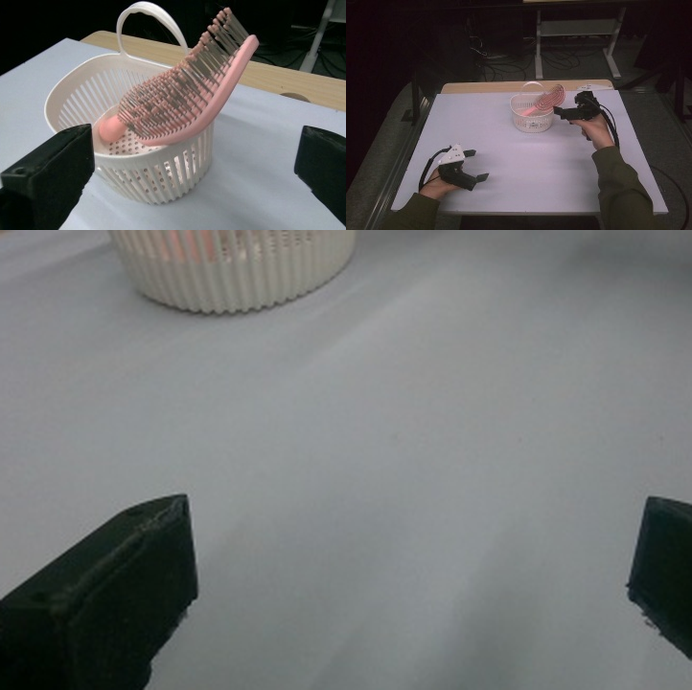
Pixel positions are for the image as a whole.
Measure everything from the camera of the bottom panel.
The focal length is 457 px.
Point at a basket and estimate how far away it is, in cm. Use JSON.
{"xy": [232, 270], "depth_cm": 23.4}
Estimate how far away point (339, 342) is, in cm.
24.2
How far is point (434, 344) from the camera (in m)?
0.243
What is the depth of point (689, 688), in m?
0.133
